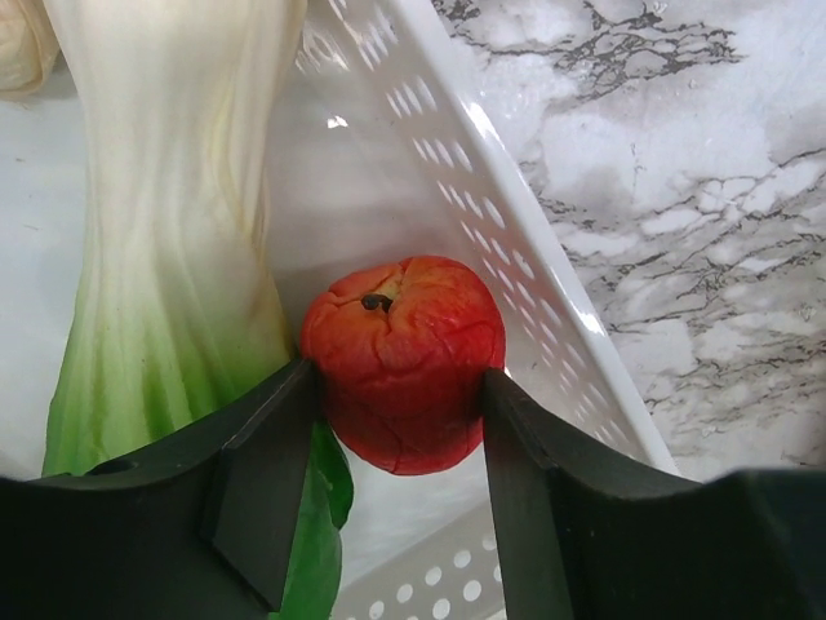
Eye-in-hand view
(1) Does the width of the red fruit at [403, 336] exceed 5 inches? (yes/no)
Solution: No.
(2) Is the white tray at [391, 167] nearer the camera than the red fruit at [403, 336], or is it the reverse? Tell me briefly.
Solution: The red fruit, by the look of it.
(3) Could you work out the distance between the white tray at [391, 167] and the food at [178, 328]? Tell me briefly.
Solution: The distance is about 4 inches.
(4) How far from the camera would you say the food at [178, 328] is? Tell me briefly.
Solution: Somewhere near 5 inches.
